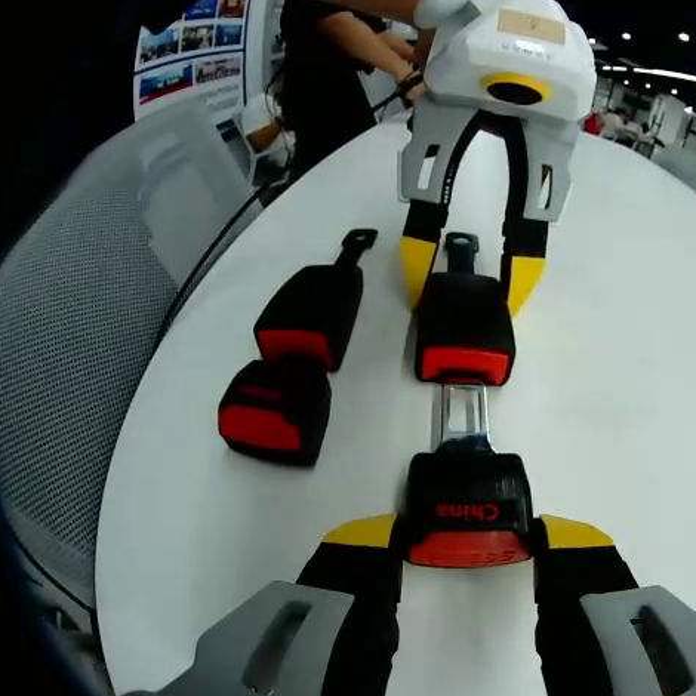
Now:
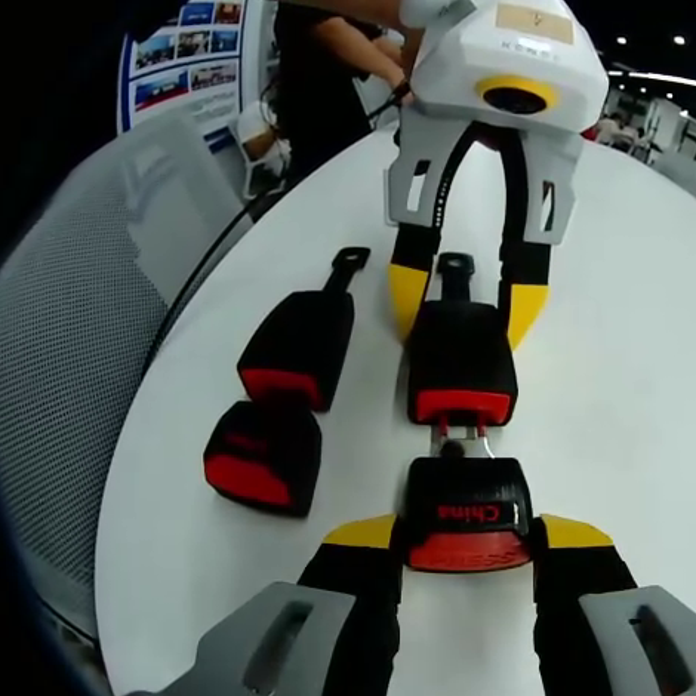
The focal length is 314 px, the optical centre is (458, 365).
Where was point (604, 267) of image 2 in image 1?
[602, 251]
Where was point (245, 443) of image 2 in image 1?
[259, 393]
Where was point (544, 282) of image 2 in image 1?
[541, 255]
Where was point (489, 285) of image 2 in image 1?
[491, 260]
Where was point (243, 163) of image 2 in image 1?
[248, 154]
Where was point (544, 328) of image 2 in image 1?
[542, 303]
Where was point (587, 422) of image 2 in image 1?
[581, 388]
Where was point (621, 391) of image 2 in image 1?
[615, 362]
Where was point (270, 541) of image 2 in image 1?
[277, 493]
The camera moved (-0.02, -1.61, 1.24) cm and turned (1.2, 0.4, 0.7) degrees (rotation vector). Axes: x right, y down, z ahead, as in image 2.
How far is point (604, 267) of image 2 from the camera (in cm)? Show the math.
Match in image 1: (602, 251)
Lens distortion: too large to triangulate
Estimated depth: about 28.7 cm
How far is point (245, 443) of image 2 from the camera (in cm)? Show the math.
Match in image 1: (259, 393)
Lens distortion: too large to triangulate
Estimated depth: about 10.6 cm
